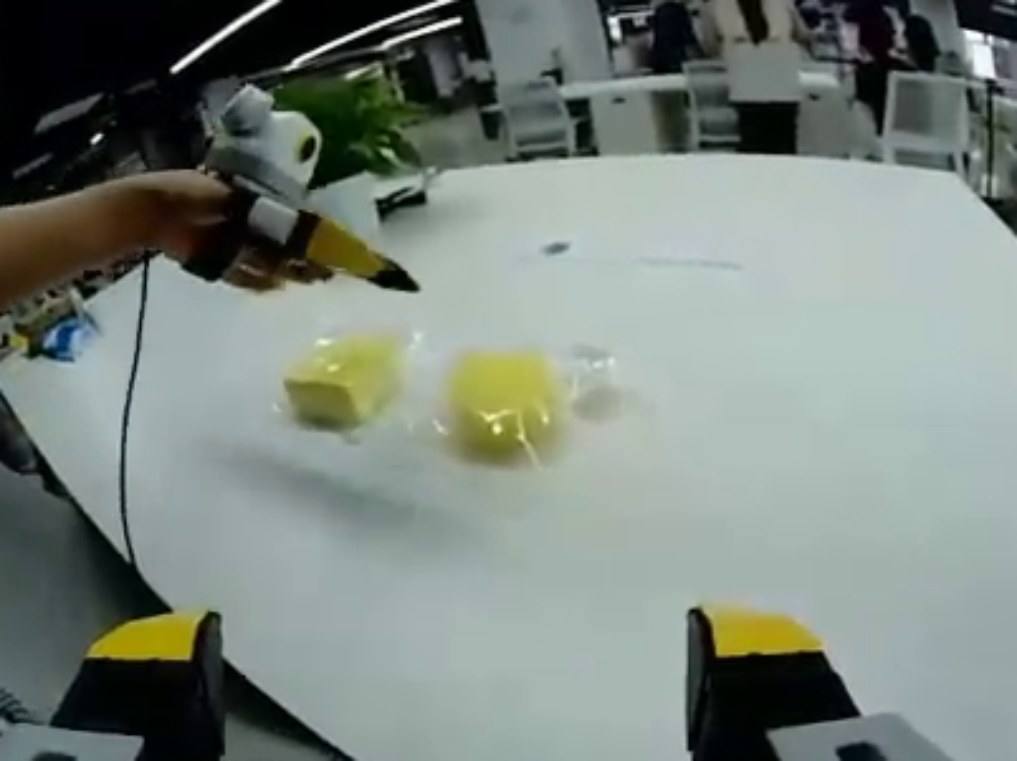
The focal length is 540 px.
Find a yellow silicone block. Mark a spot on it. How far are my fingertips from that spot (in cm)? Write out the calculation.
Where the fingertips would meet: pixel (495, 600), depth ≈ 12.8 cm
Yellow silicone block: pixel (350, 377), depth ≈ 44.5 cm
Ahead = object depth - fingertip depth = 44.5 - 12.8 = 31.7 cm
Right of the fingertips ≈ -9.6 cm
Down from the fingertips ≈ -5.9 cm
Total distance = sqrt(ahead^2 + right^2 + down^2) = sqrt(31.7^2 + (-9.6)^2 + (-5.9)^2) = 33.6 cm
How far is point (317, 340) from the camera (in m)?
0.64
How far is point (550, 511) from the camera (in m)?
0.32
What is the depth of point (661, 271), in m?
0.55
